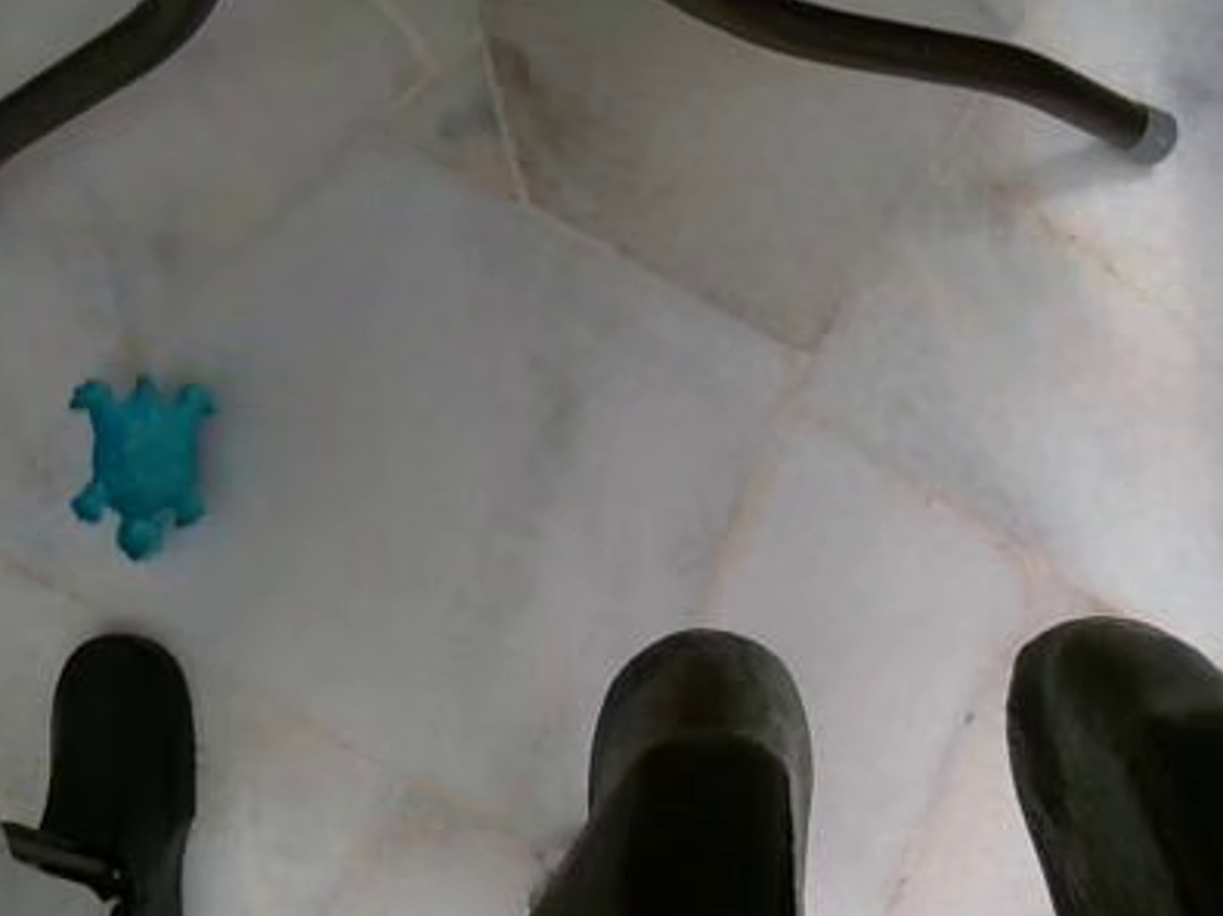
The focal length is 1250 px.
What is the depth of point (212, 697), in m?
0.646
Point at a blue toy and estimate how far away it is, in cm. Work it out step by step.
Position in the image: (143, 459)
Edges: (143, 375), (148, 558)
Span in the image = sqrt((148 - 143)**2 + (558 - 375)**2) = 183 px
Physical span ~ 9.2 cm
Distance = focal length * physical span / span in the image = 1250 * 9.2 / 183 = 62.8 cm
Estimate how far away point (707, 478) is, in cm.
64.0
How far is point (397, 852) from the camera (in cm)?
64.5
